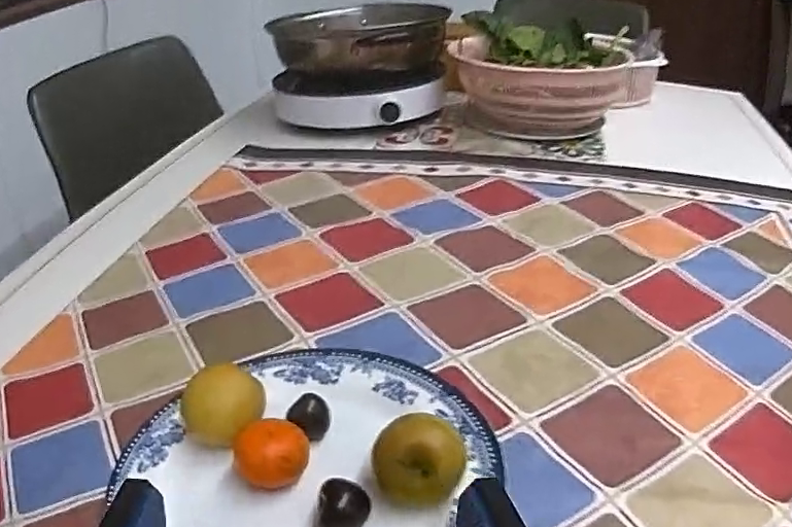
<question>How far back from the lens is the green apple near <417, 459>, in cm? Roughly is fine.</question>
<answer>Around 30cm.</answer>
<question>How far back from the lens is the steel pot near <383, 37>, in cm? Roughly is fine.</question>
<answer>Around 70cm.</answer>
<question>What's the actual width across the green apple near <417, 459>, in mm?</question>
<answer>Around 46mm.</answer>
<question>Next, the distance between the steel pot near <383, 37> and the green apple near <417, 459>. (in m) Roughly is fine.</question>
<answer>Around 0.57m.</answer>
